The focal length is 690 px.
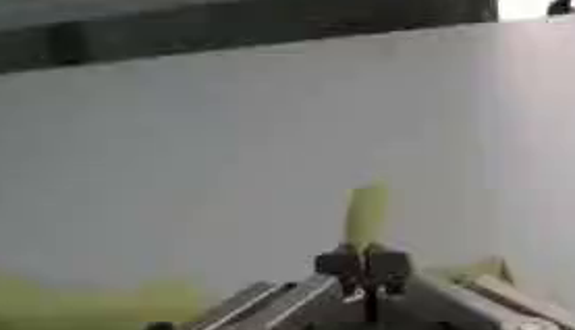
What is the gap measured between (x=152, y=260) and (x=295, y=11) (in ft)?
3.662

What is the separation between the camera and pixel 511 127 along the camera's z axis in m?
0.381

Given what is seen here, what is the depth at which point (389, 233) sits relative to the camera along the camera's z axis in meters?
0.326

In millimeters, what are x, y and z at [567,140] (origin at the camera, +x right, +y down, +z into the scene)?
(151, -13, 358)

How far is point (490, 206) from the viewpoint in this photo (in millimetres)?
325

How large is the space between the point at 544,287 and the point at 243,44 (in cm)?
125.2

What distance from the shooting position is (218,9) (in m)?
1.441

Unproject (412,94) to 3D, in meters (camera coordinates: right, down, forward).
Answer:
(0.082, -0.046, 0.444)

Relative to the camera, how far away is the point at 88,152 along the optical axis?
47.5 centimetres

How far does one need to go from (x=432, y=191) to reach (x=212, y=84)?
239 millimetres

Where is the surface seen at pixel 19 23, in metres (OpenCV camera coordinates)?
(-0.455, -0.242, 1.199)

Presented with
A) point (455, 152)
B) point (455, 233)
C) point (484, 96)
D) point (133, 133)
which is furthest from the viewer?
point (133, 133)

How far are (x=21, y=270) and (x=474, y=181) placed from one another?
0.777 ft

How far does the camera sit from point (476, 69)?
17.89 inches

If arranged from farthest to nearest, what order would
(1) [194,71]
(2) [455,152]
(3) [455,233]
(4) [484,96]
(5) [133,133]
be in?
1. (1) [194,71]
2. (5) [133,133]
3. (4) [484,96]
4. (2) [455,152]
5. (3) [455,233]

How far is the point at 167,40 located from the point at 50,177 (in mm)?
1100

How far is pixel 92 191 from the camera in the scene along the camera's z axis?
424 millimetres

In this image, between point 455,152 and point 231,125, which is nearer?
point 455,152

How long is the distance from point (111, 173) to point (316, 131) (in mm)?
131

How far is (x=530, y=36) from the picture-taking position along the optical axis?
0.483 m

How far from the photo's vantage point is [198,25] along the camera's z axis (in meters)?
1.476

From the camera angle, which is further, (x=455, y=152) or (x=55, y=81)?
(x=55, y=81)

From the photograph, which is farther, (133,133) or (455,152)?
(133,133)
